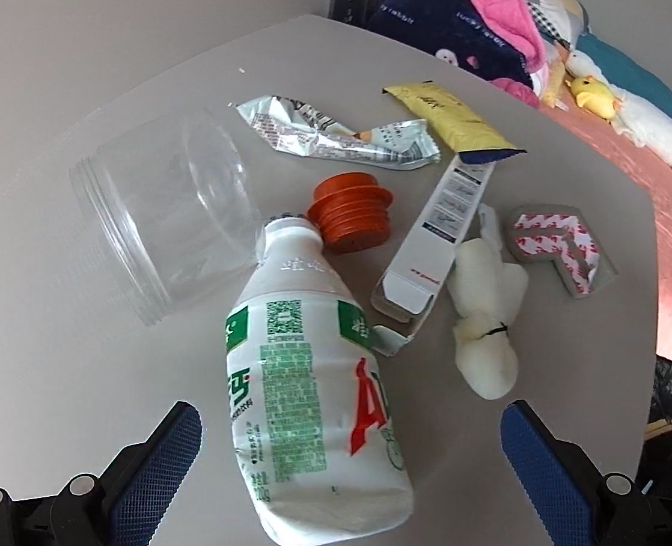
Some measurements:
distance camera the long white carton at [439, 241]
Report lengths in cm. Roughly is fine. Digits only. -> 18
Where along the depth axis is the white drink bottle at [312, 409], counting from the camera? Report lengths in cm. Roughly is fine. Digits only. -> 12
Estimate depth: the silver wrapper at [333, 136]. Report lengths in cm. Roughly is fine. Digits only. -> 22
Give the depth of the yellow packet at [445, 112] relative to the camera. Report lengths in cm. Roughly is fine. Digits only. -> 23
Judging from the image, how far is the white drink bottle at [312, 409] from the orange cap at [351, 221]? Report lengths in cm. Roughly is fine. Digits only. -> 9
